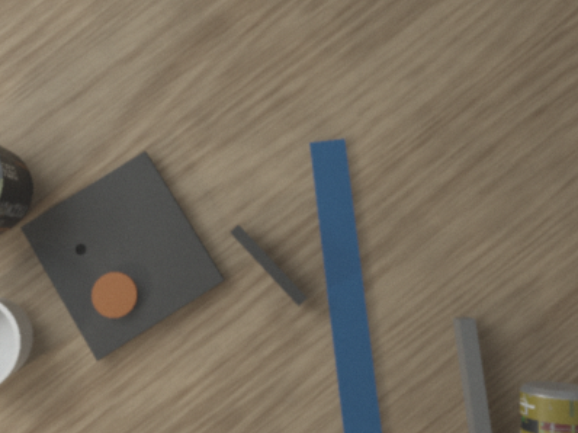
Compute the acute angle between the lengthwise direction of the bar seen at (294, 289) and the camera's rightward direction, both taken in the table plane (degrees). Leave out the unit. 46
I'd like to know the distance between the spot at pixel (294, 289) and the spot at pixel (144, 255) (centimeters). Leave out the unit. 12.0
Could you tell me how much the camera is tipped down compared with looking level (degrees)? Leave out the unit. 86
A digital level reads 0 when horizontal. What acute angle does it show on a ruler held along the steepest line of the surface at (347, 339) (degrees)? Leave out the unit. 0
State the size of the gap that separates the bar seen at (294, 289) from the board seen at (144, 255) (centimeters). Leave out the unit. 2.3
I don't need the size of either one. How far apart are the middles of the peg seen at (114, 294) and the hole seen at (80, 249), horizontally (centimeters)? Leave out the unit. 4.5
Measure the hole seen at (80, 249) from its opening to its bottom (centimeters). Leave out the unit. 0.7
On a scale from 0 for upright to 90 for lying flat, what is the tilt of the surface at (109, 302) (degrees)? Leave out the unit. 90
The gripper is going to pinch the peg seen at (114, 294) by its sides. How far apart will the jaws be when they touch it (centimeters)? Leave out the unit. 3.4
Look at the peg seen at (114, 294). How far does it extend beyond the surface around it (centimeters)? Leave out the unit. 0.6
